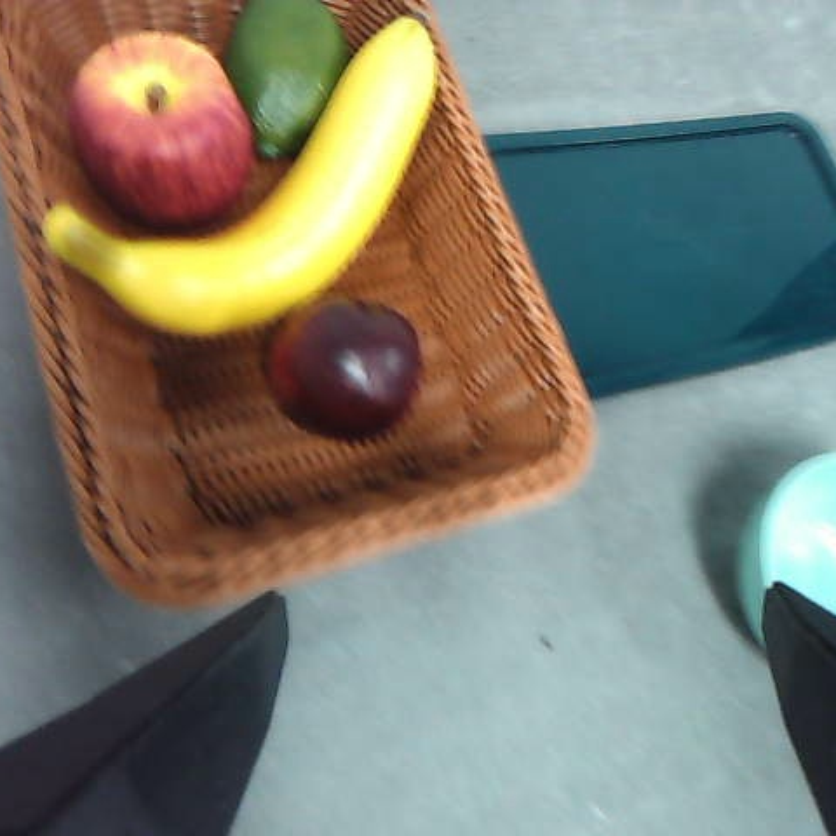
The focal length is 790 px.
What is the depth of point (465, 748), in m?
0.34
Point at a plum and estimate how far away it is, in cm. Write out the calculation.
Pixel: (345, 366)
Edge pixels: (271, 352), (417, 385)
Apparent span = sqrt((417 - 271)^2 + (385 - 352)^2) = 150 px
True span: about 5.9 cm
Distance from the camera = focal length * true span / apparent span = 790 * 5.9 / 150 = 31.1 cm
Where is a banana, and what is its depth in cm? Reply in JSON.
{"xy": [263, 216], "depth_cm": 34.0}
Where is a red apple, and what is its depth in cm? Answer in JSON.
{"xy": [159, 128], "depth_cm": 30.9}
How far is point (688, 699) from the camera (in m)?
0.38
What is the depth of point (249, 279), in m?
0.33
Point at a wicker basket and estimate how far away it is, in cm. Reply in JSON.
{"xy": [525, 444], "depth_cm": 34.8}
